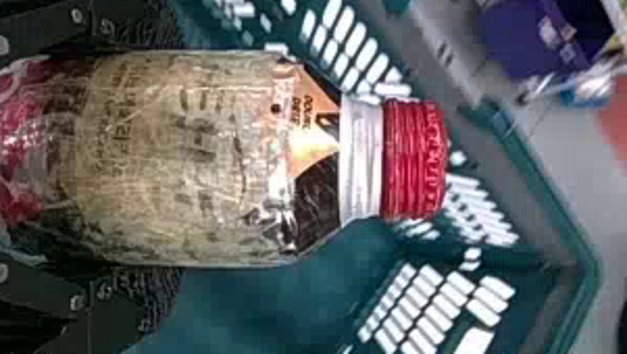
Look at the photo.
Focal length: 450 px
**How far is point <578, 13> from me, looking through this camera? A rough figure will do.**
Approximately 1.6 m.

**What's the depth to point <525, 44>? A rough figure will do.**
Approximately 1.6 m.

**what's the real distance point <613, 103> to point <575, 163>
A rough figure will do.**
Approximately 0.5 m.

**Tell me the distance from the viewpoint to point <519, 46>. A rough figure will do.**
Approximately 1.7 m.

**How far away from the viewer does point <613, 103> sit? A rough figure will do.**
Approximately 2.4 m.

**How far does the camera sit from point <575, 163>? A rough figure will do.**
Approximately 2.3 m.

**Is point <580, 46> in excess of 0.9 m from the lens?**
Yes.

